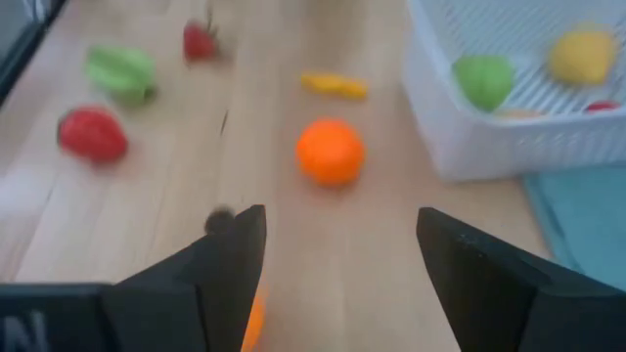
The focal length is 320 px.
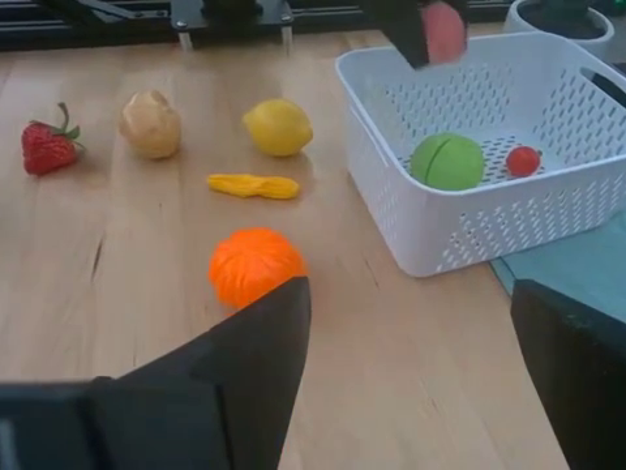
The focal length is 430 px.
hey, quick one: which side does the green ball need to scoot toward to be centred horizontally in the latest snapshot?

left

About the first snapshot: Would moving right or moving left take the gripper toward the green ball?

right

